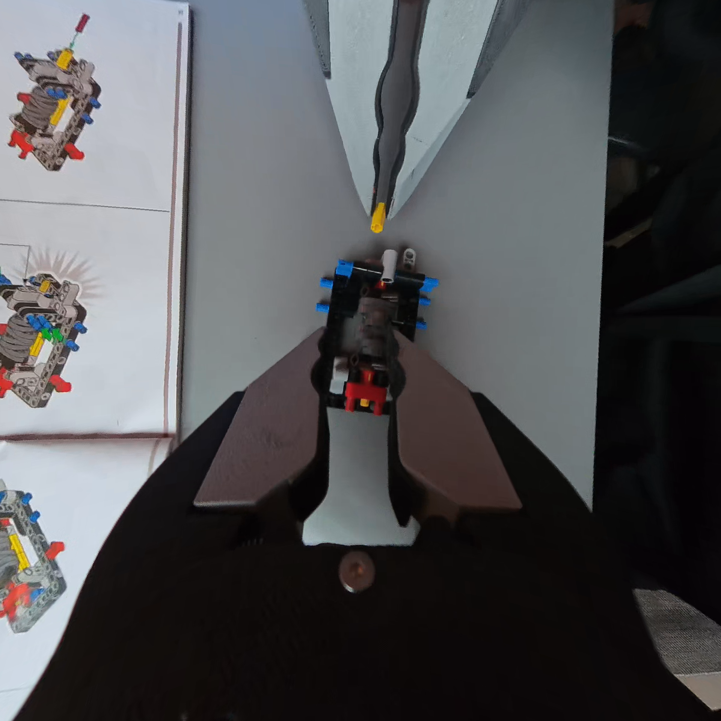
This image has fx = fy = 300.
[request] What distance is the lego assembly seen at [370, 312] from the camera at?
a. 22.5 inches
b. 12.2 inches
c. 6.7 inches
d. 3.6 inches
[reply] c
[request] Find the real distance, not the image one, between the open instruction booklet seen at [86, 234] and the grey table seen at [253, 195].
a. 3.8 inches
b. 5.7 inches
[reply] a
[request] Compute the depth of the open instruction booklet seen at [86, 234] in camera coordinates.
a. 6.7 inches
b. 1.7 inches
c. 3.4 inches
[reply] a
[request] What's the distance between the spot at pixel [64, 539] and the spot at pixel [670, 533]?
a. 6.7 inches
b. 14.3 inches
[reply] b
[request] Distance of the spot at pixel [64, 539] from camera < 3 inches?
a. Yes
b. No
[reply] b
[request] Could you figure out which of the spot at pixel [53, 537] and the spot at pixel [483, 4] is farther away?
a. the spot at pixel [53, 537]
b. the spot at pixel [483, 4]
[reply] a
[request] Which is nearer in depth, the spot at pixel [403, 448] or the grey table seen at [253, 195]?
a. the grey table seen at [253, 195]
b. the spot at pixel [403, 448]
[reply] b
[request] What's the camera's distance to the spot at pixel [499, 364]?
a. 5.7 inches
b. 8.3 inches
[reply] b
